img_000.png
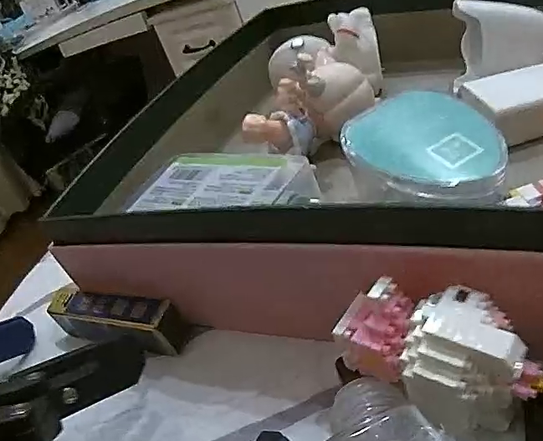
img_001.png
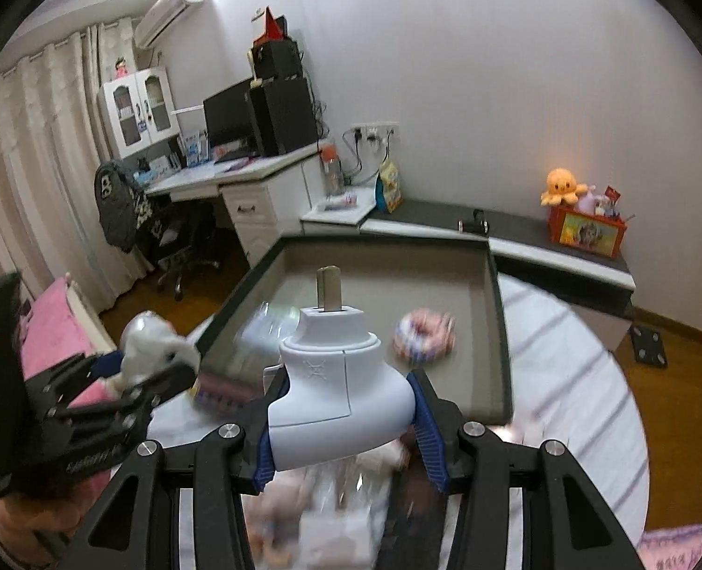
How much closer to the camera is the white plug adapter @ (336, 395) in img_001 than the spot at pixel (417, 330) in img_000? 3.6 centimetres
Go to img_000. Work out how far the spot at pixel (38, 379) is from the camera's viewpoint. approx. 13.8 centimetres
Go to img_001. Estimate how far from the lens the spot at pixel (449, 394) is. approx. 22.4 centimetres
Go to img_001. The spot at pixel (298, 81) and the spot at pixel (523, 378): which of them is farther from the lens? the spot at pixel (298, 81)
